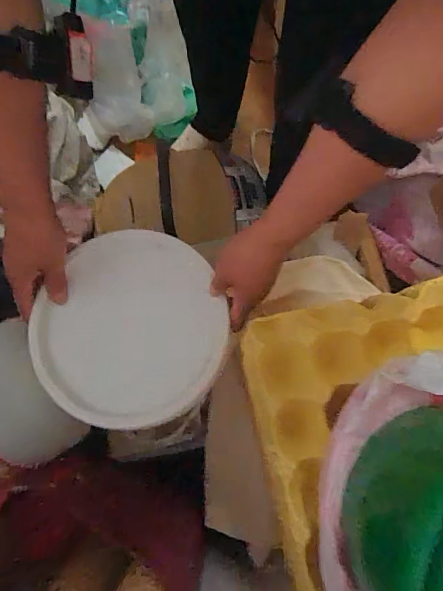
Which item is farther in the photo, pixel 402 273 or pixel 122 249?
pixel 402 273

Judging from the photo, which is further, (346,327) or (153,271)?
(153,271)

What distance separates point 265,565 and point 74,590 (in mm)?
244

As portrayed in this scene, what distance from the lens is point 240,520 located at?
588 millimetres

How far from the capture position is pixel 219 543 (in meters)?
0.568

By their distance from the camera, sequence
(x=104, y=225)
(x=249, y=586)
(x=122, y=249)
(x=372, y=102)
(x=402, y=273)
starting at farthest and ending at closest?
(x=104, y=225)
(x=402, y=273)
(x=249, y=586)
(x=122, y=249)
(x=372, y=102)

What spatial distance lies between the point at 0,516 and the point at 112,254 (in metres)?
0.293

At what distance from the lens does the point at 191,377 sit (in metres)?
0.437

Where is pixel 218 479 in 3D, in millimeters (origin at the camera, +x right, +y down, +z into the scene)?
(-1, 260, 606)

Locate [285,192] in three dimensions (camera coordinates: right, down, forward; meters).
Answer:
(0.058, -0.094, 0.350)

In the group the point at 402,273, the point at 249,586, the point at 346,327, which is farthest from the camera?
the point at 402,273

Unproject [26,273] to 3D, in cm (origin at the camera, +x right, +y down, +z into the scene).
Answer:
(-19.6, -2.5, 41.9)

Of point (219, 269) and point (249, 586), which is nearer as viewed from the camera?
point (219, 269)

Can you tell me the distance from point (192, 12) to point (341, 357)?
732 millimetres

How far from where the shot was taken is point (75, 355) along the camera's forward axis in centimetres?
44.6

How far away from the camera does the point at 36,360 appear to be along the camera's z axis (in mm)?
430

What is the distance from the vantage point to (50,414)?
50.7cm

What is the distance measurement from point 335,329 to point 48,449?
0.361 m

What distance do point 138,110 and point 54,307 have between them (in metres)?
0.753

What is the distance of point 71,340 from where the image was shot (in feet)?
1.469

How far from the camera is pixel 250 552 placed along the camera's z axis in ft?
1.866

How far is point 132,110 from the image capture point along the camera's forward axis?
3.327 feet

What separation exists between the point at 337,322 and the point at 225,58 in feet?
2.163
